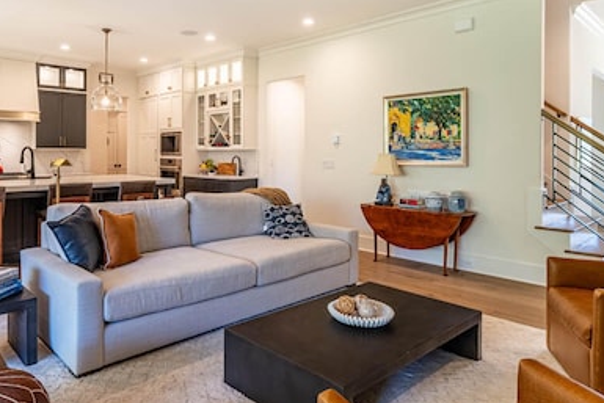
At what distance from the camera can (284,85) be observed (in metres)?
7.05

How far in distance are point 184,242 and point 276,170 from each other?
12.0ft

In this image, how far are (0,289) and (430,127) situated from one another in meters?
4.21

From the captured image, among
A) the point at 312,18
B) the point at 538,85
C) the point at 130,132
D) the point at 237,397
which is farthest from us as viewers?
the point at 130,132

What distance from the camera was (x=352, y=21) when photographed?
17.3ft

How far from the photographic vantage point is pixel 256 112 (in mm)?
6734

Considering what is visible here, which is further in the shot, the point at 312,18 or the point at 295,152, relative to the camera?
the point at 295,152

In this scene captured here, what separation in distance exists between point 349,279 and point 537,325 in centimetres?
138

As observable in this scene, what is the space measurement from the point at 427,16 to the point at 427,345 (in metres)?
3.76

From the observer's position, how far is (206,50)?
6684mm

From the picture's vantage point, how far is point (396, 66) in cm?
515

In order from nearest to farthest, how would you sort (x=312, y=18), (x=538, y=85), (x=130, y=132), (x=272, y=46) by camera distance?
(x=538, y=85) → (x=312, y=18) → (x=272, y=46) → (x=130, y=132)

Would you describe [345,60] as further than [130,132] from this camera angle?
No

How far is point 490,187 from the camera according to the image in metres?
4.67

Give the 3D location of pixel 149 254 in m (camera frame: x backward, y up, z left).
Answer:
(-3.23, -0.39, 1.14)

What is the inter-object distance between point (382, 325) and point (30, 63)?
7.06 m

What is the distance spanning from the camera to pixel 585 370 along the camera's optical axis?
2425mm

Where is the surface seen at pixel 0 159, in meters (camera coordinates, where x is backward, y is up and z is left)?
(-6.64, 0.68, 4.92)

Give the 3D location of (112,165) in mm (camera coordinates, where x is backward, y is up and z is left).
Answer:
(-8389, 723, 3793)

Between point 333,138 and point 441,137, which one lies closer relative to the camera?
point 441,137

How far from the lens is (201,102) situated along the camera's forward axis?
7.29 meters

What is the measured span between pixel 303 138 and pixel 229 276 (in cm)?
413

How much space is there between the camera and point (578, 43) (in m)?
5.37
